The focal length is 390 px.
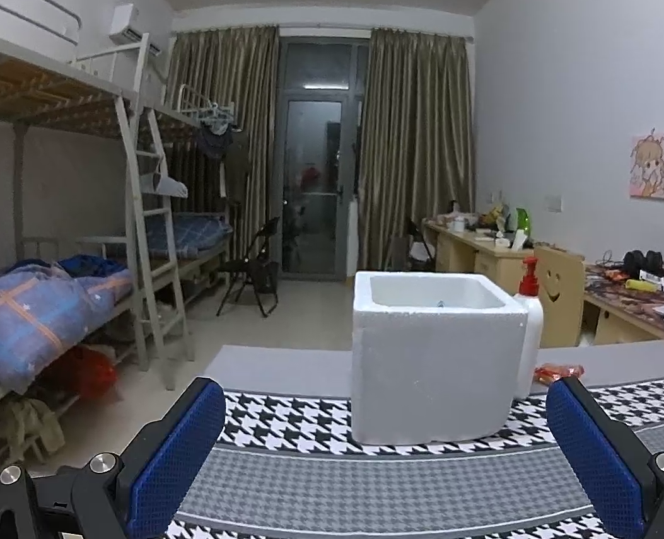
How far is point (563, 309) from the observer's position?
3.917 ft

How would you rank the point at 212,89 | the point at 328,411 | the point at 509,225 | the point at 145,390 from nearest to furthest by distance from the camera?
the point at 328,411 → the point at 145,390 → the point at 509,225 → the point at 212,89

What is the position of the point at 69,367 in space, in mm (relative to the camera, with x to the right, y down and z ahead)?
(-1261, 457, 1495)

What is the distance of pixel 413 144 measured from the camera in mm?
3809

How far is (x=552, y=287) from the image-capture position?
1273 mm

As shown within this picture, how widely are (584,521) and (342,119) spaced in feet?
13.566

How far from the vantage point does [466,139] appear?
376.1cm

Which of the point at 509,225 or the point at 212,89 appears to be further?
the point at 212,89

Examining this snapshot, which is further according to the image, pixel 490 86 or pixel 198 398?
pixel 490 86

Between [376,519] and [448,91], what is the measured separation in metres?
4.156

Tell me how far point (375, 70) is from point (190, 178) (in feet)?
7.351

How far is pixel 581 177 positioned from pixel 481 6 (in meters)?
2.687

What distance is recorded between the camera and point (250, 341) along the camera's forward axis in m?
2.566

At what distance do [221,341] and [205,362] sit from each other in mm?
327

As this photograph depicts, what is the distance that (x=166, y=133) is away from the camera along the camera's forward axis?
3001 mm

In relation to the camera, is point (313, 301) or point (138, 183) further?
point (313, 301)

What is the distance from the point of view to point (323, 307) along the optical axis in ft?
10.977

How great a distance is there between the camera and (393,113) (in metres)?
3.735

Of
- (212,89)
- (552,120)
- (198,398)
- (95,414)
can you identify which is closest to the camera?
(198,398)

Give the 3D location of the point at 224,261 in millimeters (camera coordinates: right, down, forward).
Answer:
(-1115, -82, 3905)

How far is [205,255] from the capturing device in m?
3.218

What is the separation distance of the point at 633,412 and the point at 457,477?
0.987 ft

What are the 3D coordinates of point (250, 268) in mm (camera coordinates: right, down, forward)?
(-685, -9, 3197)
